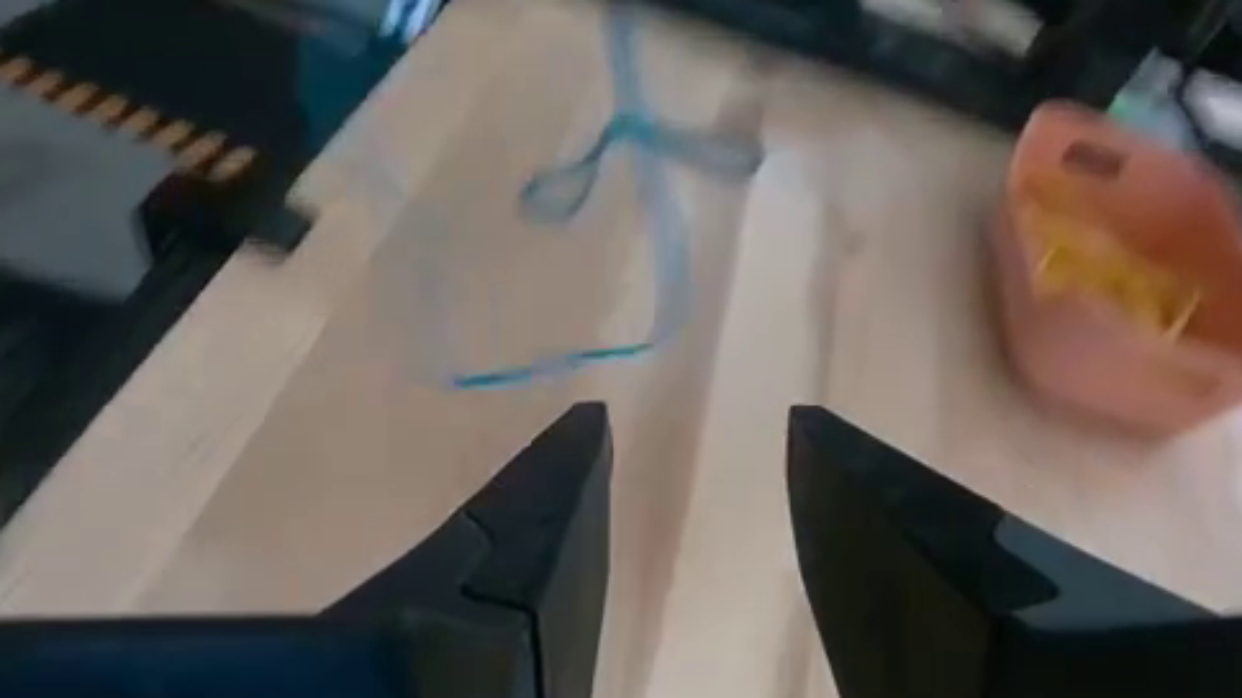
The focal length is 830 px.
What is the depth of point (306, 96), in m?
0.365
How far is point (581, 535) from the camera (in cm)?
8.1
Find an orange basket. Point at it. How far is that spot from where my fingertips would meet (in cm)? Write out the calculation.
Where the fingertips would meet: pixel (697, 441), depth ≈ 10.9 cm
Orange basket: pixel (1145, 345), depth ≈ 31.5 cm
Forward = object depth − fingertip depth = 31.5 − 10.9 = 20.6 cm
Right of the fingertips ≈ 19.1 cm
Down from the fingertips ≈ -0.1 cm
Straight-line distance = √(forward² + right² + down²) = √(20.6² + 19.1² + (-0.1)²) = 28.1 cm
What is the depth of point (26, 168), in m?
0.299
